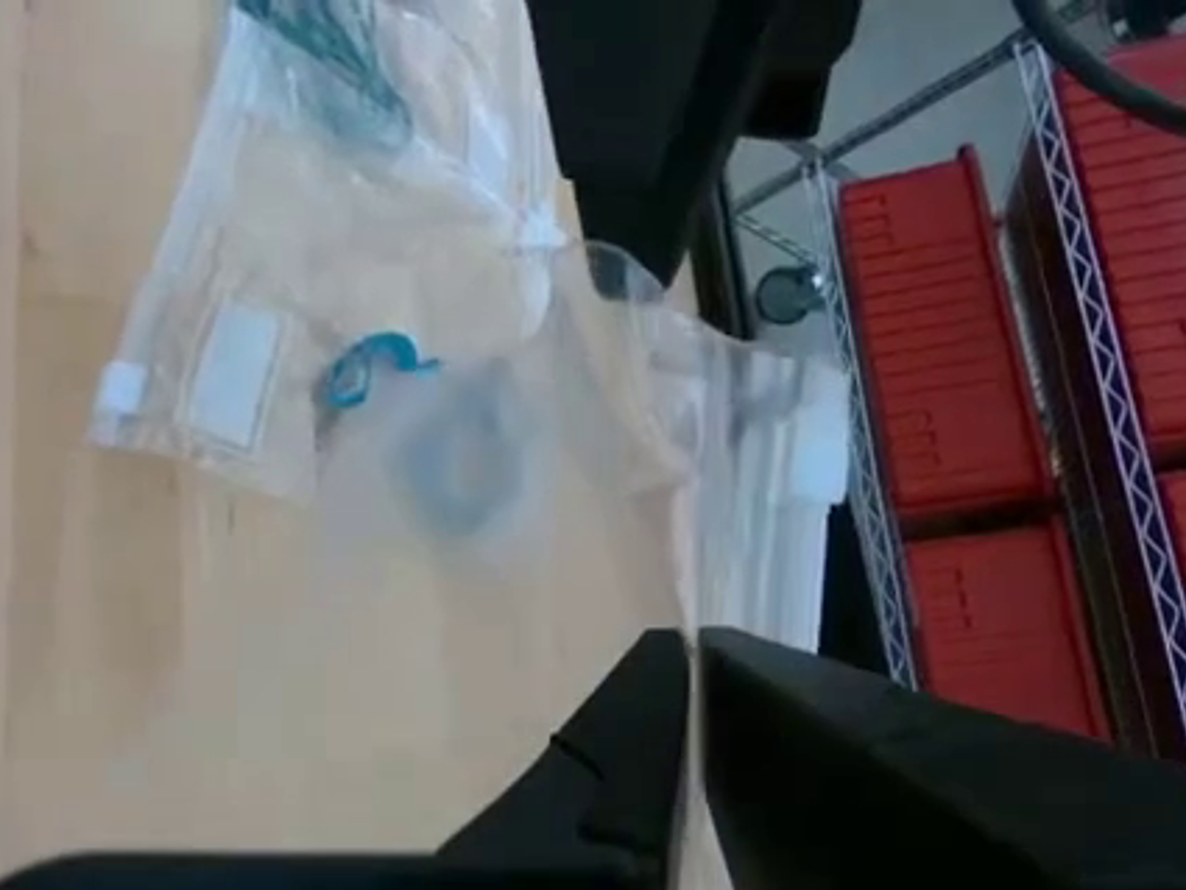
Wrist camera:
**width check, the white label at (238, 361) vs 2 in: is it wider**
no

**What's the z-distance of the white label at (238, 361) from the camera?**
28.8 cm

